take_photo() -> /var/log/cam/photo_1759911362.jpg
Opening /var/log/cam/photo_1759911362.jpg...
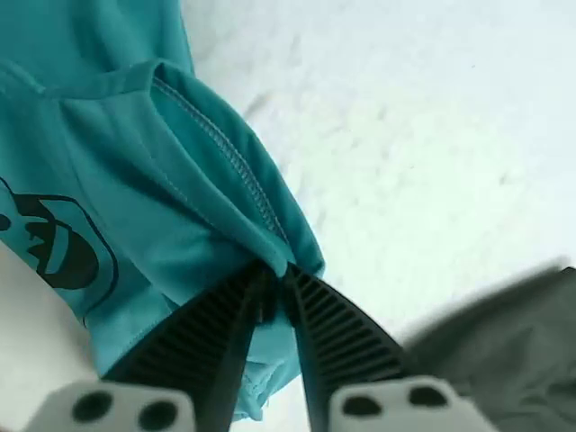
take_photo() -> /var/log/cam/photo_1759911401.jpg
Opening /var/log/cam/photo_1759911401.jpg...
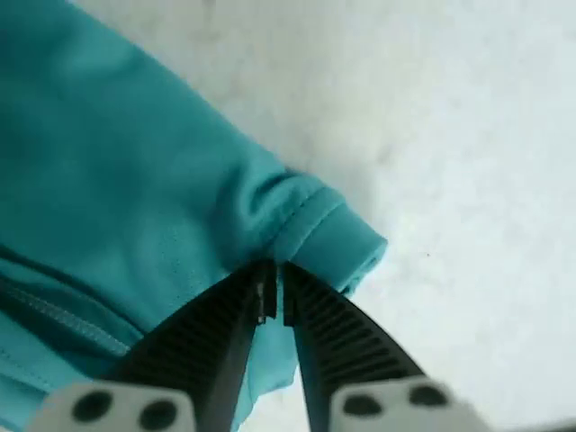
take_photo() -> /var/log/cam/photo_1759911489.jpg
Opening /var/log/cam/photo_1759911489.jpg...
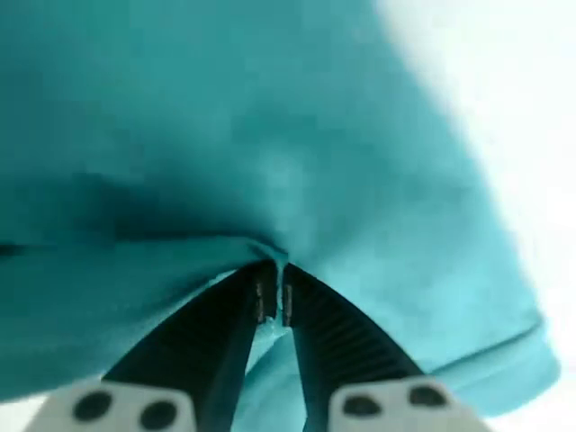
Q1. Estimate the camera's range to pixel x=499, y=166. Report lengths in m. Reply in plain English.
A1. The depth at pixel x=499, y=166 is 0.126 metres.

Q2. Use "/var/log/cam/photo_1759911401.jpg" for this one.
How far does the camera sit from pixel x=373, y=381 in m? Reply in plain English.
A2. By my estimate, pixel x=373, y=381 is 0.083 metres from the camera.

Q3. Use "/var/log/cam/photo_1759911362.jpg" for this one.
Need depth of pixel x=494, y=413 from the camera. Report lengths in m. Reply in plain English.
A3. The z-distance from the camera to pixel x=494, y=413 is 0.271 metres.

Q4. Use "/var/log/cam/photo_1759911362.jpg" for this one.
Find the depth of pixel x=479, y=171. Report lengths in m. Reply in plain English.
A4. Pixel x=479, y=171 is at a depth of 0.271 metres.

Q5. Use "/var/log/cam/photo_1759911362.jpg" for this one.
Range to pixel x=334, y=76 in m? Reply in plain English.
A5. From where the picture was taken, pixel x=334, y=76 is about 0.252 metres away.

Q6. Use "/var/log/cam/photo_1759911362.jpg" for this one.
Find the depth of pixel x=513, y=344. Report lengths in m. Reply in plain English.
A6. Measured from the camera, pixel x=513, y=344 is 0.275 metres away.

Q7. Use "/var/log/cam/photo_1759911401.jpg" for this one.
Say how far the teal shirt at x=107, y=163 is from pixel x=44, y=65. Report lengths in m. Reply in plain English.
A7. The vector from the teal shirt at x=107, y=163 to pixel x=44, y=65 has a length of 0.032 metres.

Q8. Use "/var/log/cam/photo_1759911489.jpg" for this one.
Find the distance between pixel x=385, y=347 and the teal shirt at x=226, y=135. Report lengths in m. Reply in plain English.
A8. The vector from pixel x=385, y=347 to the teal shirt at x=226, y=135 has a length of 0.075 metres.

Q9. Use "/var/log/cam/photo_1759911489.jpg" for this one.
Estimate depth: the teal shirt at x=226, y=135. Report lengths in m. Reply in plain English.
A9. From the lens, the teal shirt at x=226, y=135 is about 0.123 metres away.

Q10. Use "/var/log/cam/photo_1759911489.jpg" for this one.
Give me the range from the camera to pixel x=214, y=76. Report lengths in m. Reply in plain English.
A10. The depth at pixel x=214, y=76 is 0.115 metres.

